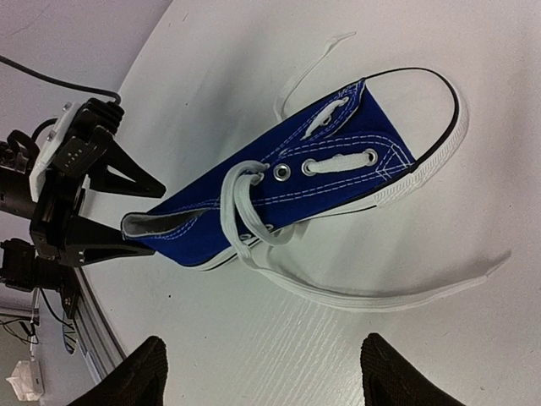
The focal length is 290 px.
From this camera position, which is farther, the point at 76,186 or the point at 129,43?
the point at 129,43

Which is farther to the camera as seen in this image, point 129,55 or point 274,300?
point 129,55

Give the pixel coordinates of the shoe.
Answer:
(312, 173)

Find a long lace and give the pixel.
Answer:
[379, 303]

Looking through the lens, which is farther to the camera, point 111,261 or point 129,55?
point 129,55

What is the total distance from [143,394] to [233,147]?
23.9cm

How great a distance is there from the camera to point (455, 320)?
13.6 centimetres

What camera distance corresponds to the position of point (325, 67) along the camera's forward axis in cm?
24.0

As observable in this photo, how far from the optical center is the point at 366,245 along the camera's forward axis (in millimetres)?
183

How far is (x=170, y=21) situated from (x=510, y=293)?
2.286ft

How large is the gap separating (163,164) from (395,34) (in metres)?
0.301

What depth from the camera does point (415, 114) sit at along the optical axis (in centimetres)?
18.1

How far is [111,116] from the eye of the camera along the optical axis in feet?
0.478

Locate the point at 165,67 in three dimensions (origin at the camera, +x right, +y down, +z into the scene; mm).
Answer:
(-172, -238, 449)

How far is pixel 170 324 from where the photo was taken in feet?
0.914

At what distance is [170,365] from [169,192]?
197 millimetres

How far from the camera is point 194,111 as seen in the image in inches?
13.56

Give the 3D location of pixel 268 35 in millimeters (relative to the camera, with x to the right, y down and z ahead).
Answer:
(5, -196, 302)

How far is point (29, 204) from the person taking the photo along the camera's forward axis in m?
0.175
